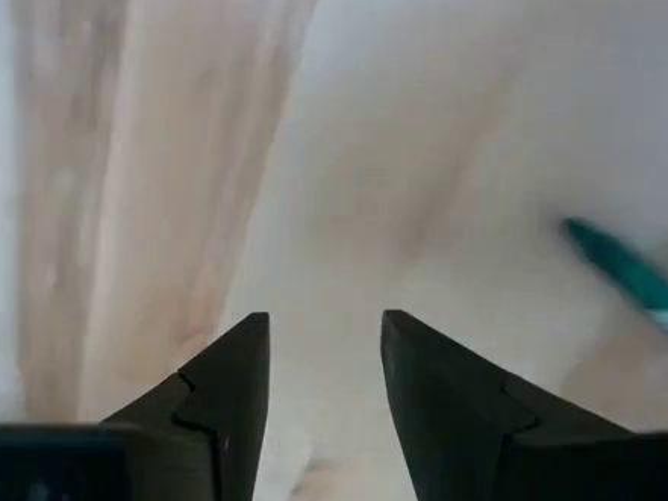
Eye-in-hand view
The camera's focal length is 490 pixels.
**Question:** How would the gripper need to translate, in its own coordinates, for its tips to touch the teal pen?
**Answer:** right: 0.078 m, up: 0.004 m and forward: 0.003 m

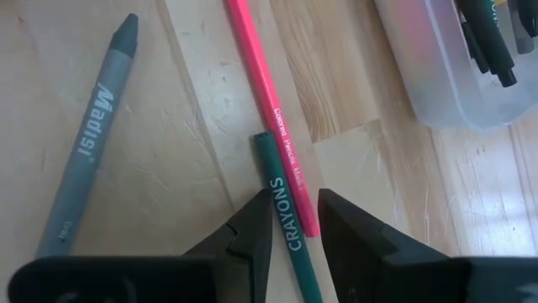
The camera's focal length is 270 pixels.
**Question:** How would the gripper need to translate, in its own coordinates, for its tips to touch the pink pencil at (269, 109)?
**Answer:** left: 0.011 m, up: 0.033 m and forward: 0.018 m

